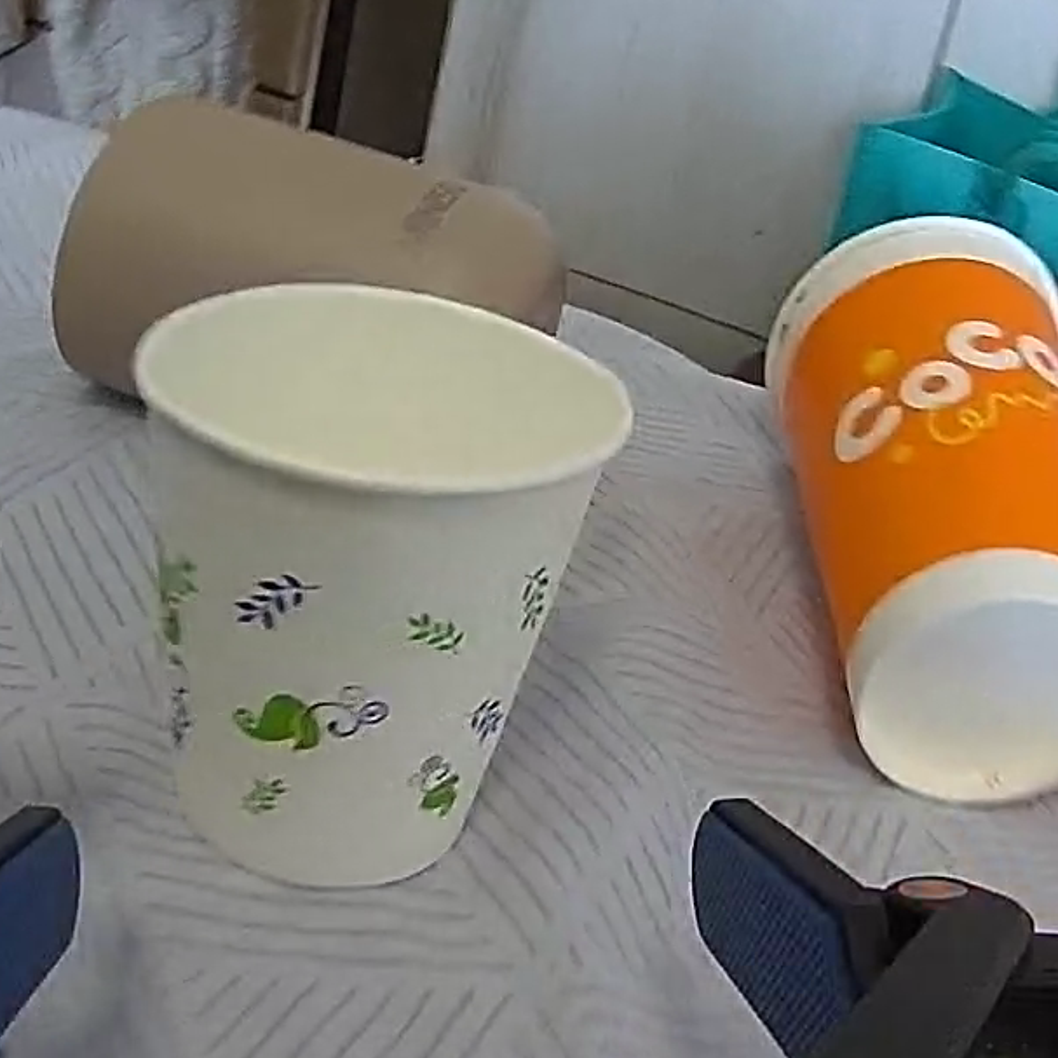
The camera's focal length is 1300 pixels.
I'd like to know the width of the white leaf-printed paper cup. 0.059 m
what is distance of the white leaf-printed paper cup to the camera 0.169 m
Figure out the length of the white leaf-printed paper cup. 0.095 m
